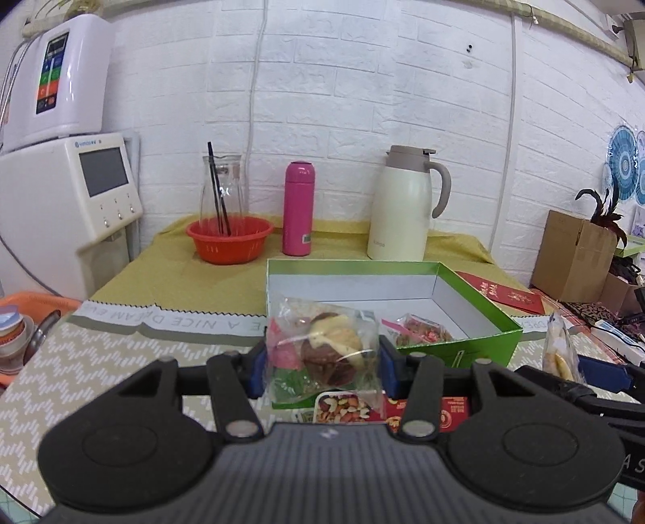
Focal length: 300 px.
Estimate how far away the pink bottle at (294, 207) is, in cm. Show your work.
Real size ≈ 6.1 cm
Endpoints: (284, 207), (313, 209)
Size in pixels = √((313 - 284)² + (209 - 207)²) = 29 px
Distance from the camera = focal length × real size / size in pixels = 300 × 6.1 / 29 = 63.1 cm
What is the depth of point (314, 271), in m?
0.434
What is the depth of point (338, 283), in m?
0.449
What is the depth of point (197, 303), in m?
0.416
